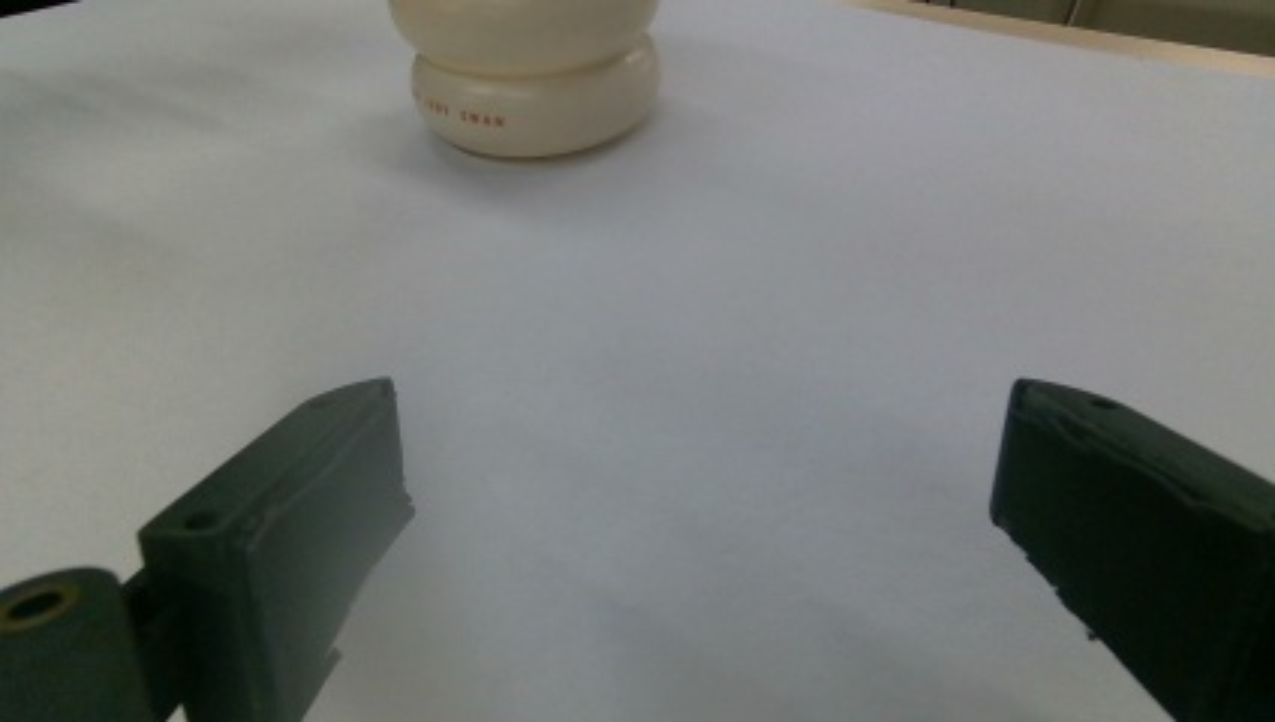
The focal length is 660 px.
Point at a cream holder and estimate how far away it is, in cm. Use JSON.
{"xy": [533, 67], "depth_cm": 22.6}
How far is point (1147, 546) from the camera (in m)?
0.068
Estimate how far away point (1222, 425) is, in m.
0.152
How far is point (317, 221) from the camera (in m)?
0.230
